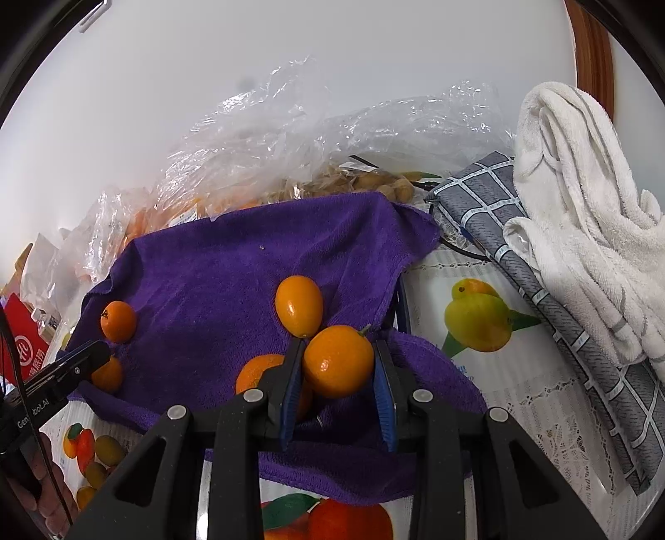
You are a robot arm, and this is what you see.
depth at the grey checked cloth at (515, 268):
14 cm
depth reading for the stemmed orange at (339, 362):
10 cm
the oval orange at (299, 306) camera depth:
15 cm
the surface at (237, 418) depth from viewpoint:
6 cm
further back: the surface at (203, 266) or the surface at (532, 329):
The surface at (203, 266)
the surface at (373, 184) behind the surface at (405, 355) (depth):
14 cm
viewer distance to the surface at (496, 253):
16 cm
